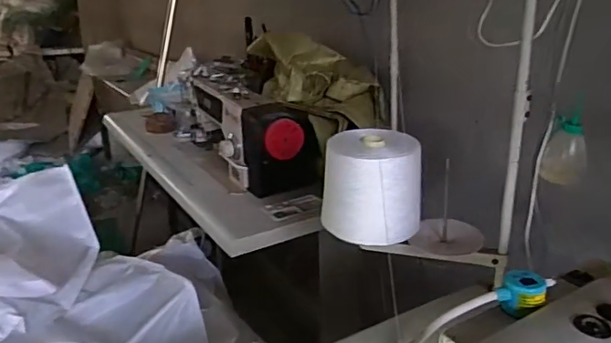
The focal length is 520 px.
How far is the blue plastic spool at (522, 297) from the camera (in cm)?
50.8
